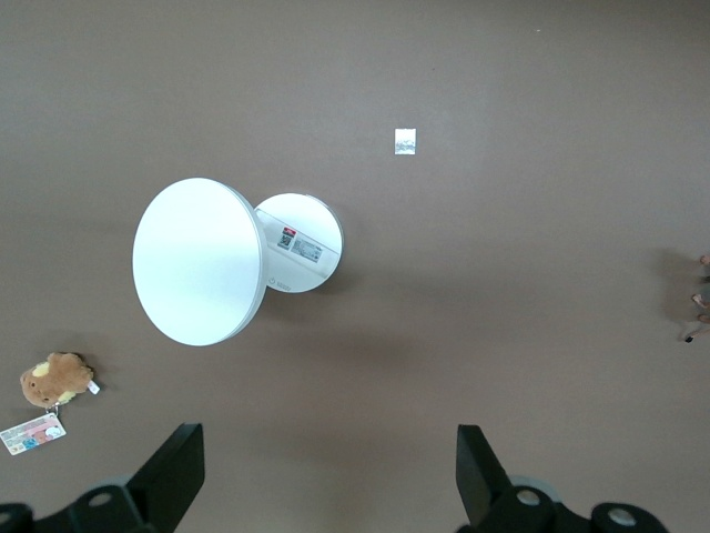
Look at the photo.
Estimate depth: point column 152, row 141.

Around 20.4 inches

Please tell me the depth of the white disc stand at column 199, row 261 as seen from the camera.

Around 11.5 inches

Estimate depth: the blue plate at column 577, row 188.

Not in view

